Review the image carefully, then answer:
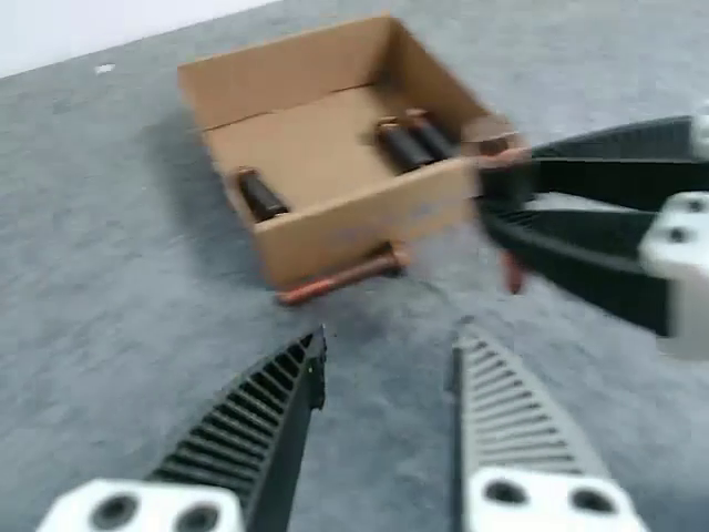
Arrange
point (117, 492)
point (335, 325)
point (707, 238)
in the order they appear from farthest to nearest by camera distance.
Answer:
point (335, 325) > point (707, 238) > point (117, 492)

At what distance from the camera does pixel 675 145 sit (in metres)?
0.145

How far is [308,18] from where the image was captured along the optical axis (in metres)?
0.449

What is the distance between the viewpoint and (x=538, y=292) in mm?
271

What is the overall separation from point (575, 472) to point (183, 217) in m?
0.278

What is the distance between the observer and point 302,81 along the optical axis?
35.7 cm

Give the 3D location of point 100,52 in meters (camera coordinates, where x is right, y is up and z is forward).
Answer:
(-0.215, 0.180, 0.423)

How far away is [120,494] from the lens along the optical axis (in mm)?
74

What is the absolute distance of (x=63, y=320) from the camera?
267mm

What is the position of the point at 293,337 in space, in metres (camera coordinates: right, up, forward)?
(-0.032, -0.037, 0.258)

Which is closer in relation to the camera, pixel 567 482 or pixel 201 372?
pixel 567 482

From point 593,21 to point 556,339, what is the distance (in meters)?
0.320

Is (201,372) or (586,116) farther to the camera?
(586,116)

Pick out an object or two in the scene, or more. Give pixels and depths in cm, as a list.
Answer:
- cardboard box (355,227): 26.2 cm

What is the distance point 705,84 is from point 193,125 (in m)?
0.382

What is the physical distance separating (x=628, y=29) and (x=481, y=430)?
0.456m

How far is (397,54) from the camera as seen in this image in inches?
14.31

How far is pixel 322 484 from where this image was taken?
0.706ft
